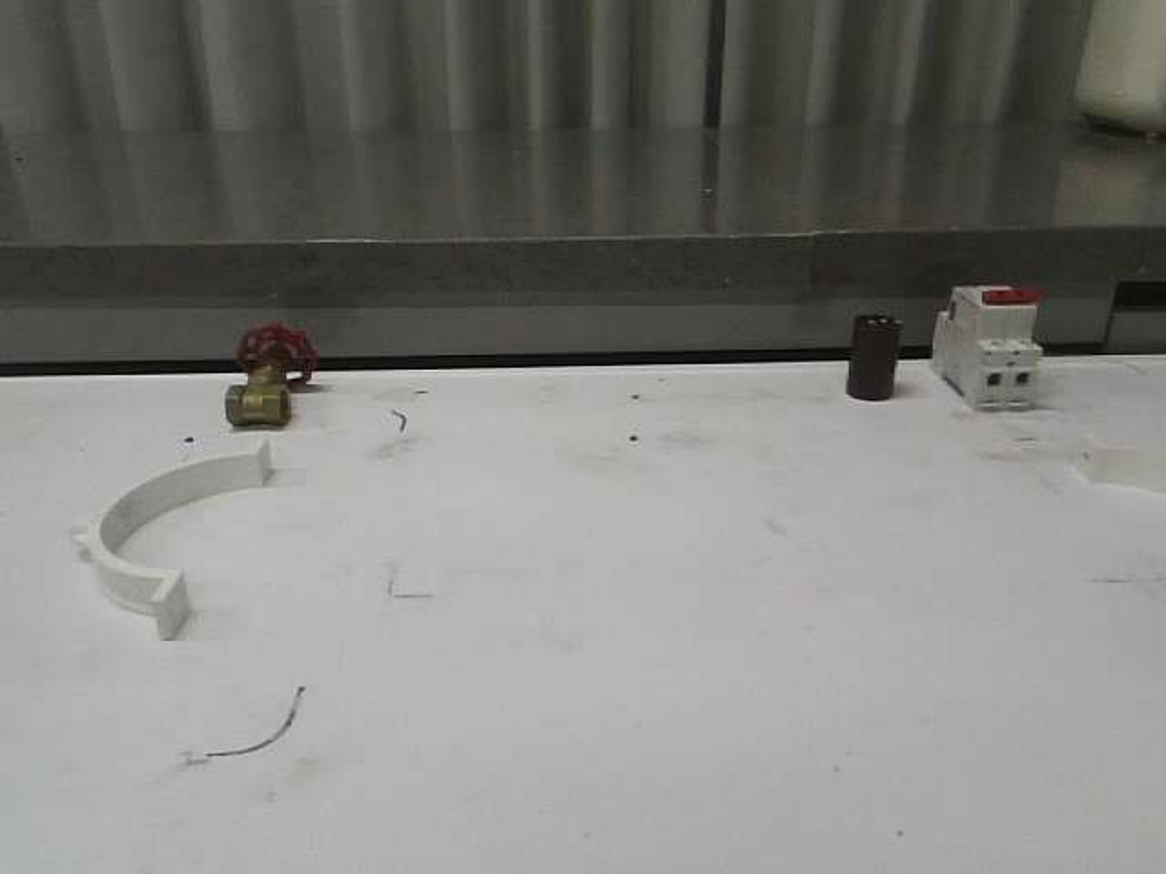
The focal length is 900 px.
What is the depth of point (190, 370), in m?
0.672
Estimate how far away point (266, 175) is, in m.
1.240
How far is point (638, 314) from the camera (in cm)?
65.6
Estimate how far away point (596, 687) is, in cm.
34.8
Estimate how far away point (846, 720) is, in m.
0.330
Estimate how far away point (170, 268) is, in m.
0.624
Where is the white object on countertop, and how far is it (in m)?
(1123, 77), 1.013 m
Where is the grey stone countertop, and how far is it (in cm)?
(88, 212), 128.5 cm
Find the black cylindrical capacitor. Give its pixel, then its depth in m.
(875, 341), 0.576 m
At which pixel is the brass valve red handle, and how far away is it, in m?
(277, 355), 0.600 m
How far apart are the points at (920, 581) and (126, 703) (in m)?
0.338
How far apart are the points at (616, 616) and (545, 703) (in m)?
0.061
